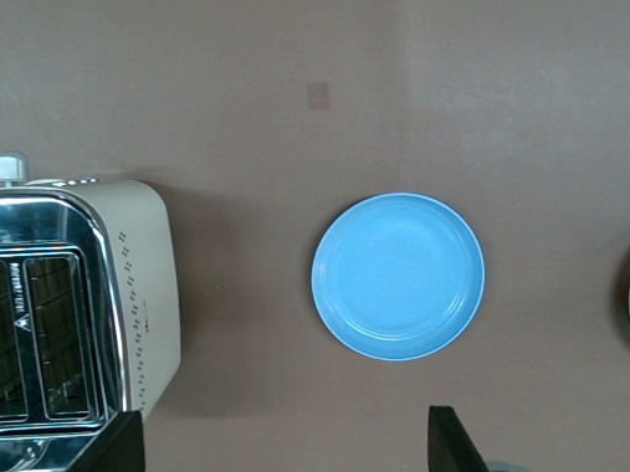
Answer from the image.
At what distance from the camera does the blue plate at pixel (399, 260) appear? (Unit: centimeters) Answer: Estimated at 56.4 cm.
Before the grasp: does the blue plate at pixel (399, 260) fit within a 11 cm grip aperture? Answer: No.
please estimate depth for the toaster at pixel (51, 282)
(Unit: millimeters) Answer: It's about 407 mm away.
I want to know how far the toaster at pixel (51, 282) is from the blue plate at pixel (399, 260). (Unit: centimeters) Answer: Somewhere around 35.8 cm.
